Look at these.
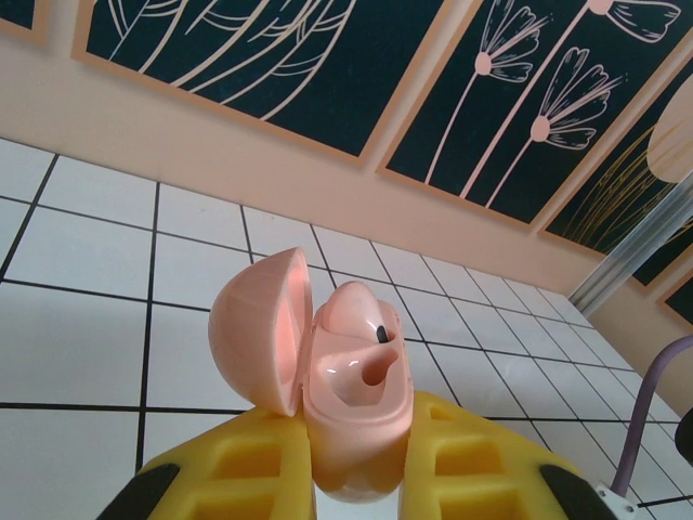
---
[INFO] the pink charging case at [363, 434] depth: 70 mm
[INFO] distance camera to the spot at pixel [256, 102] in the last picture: 471 mm
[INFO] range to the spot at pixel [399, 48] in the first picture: 478 mm
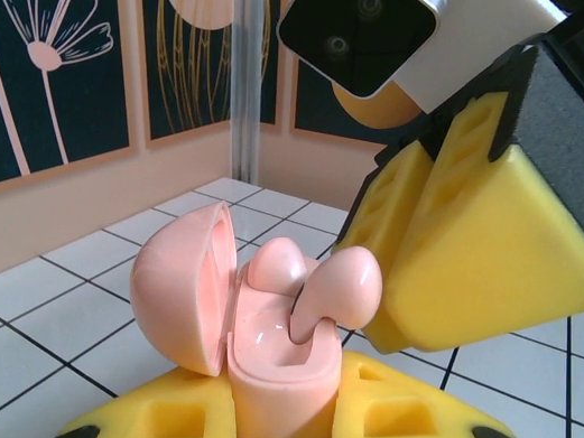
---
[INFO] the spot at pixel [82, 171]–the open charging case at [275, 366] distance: 594 mm
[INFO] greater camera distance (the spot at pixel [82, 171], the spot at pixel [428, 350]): The spot at pixel [82, 171]
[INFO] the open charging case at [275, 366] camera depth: 78 mm
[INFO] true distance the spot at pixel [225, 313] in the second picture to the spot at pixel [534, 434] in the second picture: 390 mm
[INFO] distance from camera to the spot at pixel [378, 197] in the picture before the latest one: 599 mm
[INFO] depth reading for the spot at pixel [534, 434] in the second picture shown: 373 mm
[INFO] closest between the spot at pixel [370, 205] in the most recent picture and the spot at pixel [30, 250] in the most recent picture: The spot at pixel [370, 205] in the most recent picture
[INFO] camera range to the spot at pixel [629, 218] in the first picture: 796 mm
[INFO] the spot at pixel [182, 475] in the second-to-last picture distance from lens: 60 mm
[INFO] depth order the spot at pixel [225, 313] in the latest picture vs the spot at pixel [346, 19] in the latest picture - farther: The spot at pixel [346, 19] in the latest picture
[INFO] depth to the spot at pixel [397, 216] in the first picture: 630 mm
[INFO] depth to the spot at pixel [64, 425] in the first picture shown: 246 mm
